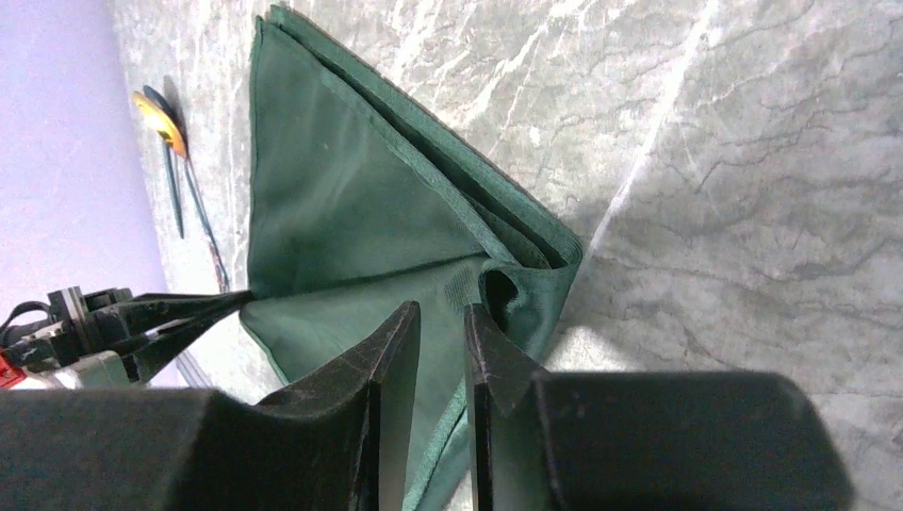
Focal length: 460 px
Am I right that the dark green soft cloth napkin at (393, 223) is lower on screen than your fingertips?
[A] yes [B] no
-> B
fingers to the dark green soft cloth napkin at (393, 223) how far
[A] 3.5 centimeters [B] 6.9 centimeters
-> B
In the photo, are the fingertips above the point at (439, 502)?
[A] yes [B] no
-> A
